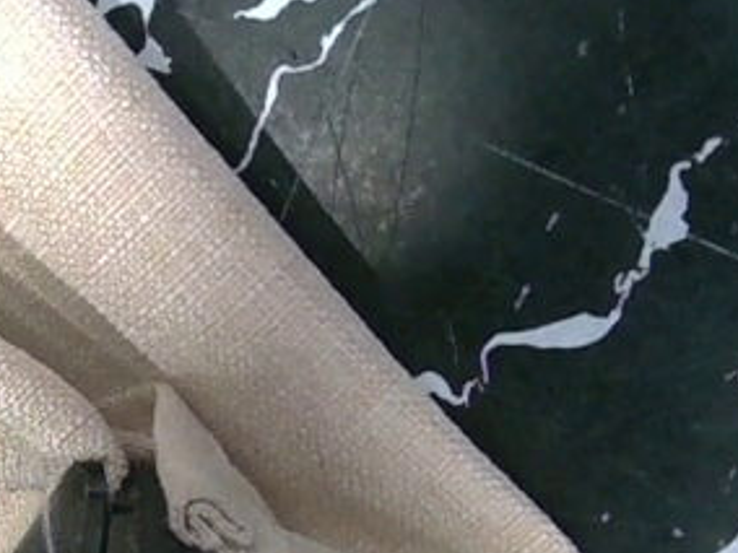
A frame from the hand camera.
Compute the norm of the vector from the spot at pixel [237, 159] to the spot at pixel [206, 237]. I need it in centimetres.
1.2 centimetres
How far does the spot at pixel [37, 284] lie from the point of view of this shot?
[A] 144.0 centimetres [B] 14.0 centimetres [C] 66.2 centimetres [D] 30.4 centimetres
B
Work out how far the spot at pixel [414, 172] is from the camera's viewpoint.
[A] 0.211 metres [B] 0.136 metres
B
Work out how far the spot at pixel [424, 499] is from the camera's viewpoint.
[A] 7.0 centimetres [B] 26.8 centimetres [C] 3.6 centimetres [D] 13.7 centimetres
D
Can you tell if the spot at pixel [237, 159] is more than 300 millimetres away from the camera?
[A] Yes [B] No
B
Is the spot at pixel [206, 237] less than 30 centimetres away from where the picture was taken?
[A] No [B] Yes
B
